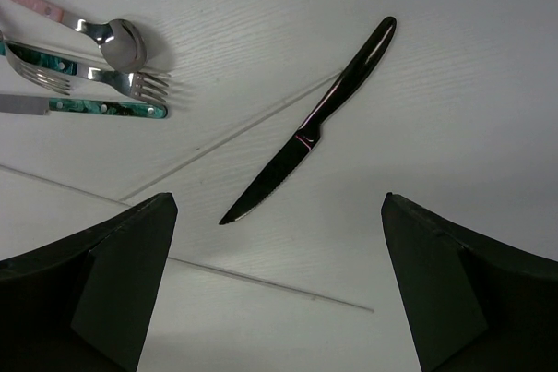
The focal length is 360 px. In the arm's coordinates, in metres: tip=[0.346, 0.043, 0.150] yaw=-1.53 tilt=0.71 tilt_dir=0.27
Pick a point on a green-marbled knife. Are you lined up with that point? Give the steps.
Green-marbled knife: pixel (30, 105)
Spot straight below the gripper: (315, 146)
Error right in the picture: about -0.268 m
Error up in the picture: about 0.034 m
Picture right, in the arm's axes = (cos(yaw), sin(yaw)) = (cos(-1.53), sin(-1.53)) = (0.041, -0.999)
Picture up, in the arm's axes = (-sin(yaw), cos(yaw)) = (0.999, 0.041)
Move = error right * picture right + error up * picture up = -0.268 * (0.041, -0.999) + 0.034 * (0.999, 0.041) = (0.023, 0.269) m
New position = tip + move = (0.346, 0.043) + (0.023, 0.269) = (0.369, 0.312) m
Distance to move = sqrt(0.023^2 + 0.269^2) = 0.270 m
Lined up (within 0.02 m)? 0.270 >= 0.02, so no
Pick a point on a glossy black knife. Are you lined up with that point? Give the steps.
Glossy black knife: pixel (304, 138)
Spot straight below the gripper: (315, 146)
Error right in the picture: about -0.009 m
Error up in the picture: about 0.006 m
Picture right, in the arm's axes = (cos(yaw), sin(yaw)) = (cos(-1.53), sin(-1.53)) = (0.041, -0.999)
Picture up, in the arm's axes = (-sin(yaw), cos(yaw)) = (0.999, 0.041)
Move = error right * picture right + error up * picture up = -0.009 * (0.041, -0.999) + 0.006 * (0.999, 0.041) = (0.006, 0.009) m
New position = tip + move = (0.346, 0.043) + (0.006, 0.009) = (0.352, 0.052) m
Distance to move = sqrt(0.006^2 + 0.009^2) = 0.011 m
Lined up (within 0.02 m)? 0.011 < 0.02, so yes
